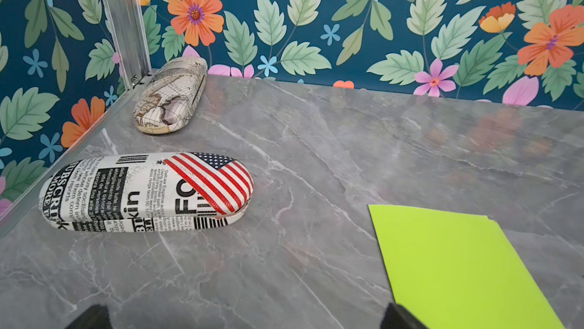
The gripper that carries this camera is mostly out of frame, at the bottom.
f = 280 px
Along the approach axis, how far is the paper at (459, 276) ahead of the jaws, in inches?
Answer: Along the gripper's pointing direction, the paper at (459, 276) lies ahead of the fingertips by 3.5 inches.
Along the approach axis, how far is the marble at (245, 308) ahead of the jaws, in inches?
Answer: Along the gripper's pointing direction, the marble at (245, 308) lies ahead of the fingertips by 2.5 inches.
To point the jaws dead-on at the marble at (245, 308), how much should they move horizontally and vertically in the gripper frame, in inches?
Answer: To center the marble at (245, 308) on the tool axis, the gripper moves 0.1 inches to the left and 3.2 inches down.
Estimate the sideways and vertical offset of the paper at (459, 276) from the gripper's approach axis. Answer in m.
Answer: The sideways and vertical offset from the gripper's axis to the paper at (459, 276) is 0.156 meters to the right and 0.082 meters down.
